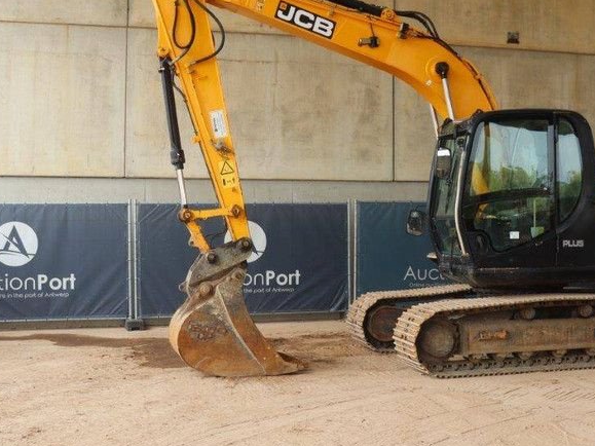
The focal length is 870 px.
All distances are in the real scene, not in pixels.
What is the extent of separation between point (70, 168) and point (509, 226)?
753cm

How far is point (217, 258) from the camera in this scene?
821 cm

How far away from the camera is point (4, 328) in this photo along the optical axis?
12.7 m

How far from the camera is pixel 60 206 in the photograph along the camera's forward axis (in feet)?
41.3

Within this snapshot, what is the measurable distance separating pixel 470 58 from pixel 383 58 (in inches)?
237

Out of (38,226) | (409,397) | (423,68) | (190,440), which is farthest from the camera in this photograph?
(38,226)

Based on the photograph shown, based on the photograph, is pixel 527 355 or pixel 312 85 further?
pixel 312 85

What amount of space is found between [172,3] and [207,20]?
39 cm

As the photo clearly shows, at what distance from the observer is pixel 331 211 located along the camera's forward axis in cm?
1314

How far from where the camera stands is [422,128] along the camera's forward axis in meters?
14.4

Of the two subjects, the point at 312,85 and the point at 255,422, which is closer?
the point at 255,422

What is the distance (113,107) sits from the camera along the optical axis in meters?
13.7

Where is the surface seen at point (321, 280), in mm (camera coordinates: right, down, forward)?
(362, 857, 13115)

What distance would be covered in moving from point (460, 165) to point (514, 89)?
22.3 ft

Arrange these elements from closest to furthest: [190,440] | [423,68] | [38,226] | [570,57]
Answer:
[190,440] → [423,68] → [38,226] → [570,57]

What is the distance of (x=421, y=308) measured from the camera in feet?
27.6

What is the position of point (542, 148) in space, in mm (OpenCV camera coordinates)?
(2478, -755, 8607)

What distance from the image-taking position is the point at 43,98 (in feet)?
44.5

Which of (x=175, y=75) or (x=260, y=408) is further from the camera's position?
(x=175, y=75)

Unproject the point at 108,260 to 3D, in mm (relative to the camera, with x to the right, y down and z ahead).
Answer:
(-2668, 528, 12666)

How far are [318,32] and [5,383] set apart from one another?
4571mm

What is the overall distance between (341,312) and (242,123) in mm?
3414

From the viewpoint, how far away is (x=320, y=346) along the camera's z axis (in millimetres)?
10493
